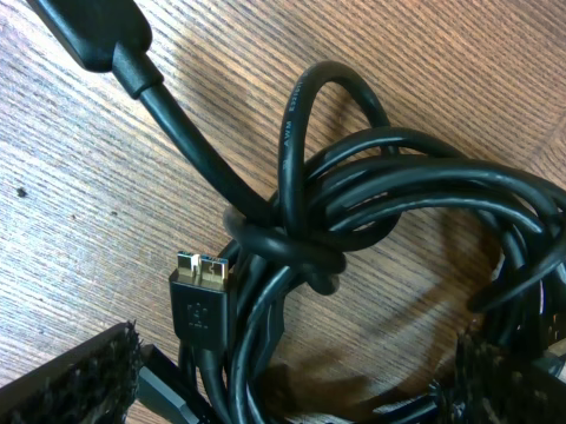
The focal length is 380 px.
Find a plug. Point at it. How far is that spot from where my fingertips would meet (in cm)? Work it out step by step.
Where the fingertips would meet: pixel (299, 348), depth: about 9.5 cm
Plug: pixel (202, 287), depth: about 8.7 cm
Forward = object depth - fingertip depth = 8.7 - 9.5 = -0.8 cm
Right of the fingertips: about -2.2 cm
Down from the fingertips: about -1.7 cm
Total distance = sqrt(forward^2 + right^2 + down^2) = sqrt((-0.8)^2 + (-2.2)^2 + (-1.7)^2) = 2.9 cm
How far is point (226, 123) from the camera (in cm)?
12.5
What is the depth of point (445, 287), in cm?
14.6
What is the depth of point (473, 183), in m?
0.105
